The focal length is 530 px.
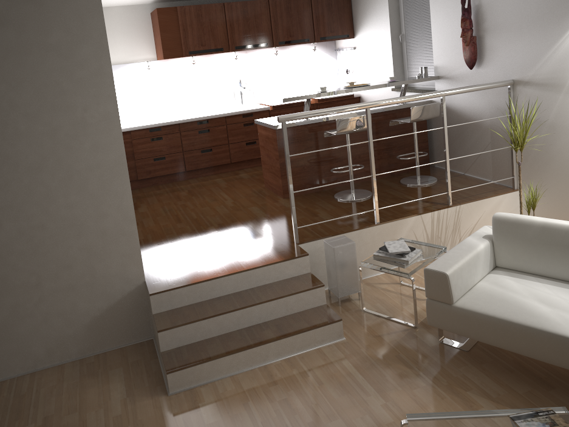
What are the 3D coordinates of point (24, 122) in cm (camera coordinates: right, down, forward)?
(-172, -60, 345)

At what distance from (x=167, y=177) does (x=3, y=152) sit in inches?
136

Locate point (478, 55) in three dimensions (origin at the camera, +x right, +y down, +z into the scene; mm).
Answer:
(1930, -1559, 5126)

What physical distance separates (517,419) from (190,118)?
17.1 feet

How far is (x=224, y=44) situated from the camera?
6673 millimetres

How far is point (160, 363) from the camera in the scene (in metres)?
3.81

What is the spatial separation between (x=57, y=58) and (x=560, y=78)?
391cm

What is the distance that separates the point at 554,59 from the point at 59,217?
160 inches

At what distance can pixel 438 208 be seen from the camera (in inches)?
190

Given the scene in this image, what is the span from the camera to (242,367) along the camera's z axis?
3.62 meters

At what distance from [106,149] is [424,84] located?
13.4 ft

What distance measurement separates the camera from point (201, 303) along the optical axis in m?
3.92

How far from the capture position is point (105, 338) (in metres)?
4.03

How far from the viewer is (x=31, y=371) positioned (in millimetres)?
3891

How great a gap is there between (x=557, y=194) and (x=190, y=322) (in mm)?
3290

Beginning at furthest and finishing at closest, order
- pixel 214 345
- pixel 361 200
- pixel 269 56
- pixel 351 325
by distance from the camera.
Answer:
1. pixel 269 56
2. pixel 361 200
3. pixel 351 325
4. pixel 214 345

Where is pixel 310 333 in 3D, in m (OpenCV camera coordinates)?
(0.17, 0.79, 3.74)

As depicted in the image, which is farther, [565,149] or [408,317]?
[565,149]

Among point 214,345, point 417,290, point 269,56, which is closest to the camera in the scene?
point 214,345

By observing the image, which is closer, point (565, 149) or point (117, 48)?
point (565, 149)

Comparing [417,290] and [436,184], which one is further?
[436,184]

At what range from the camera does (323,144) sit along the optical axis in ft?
18.6

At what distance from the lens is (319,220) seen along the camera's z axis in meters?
4.88
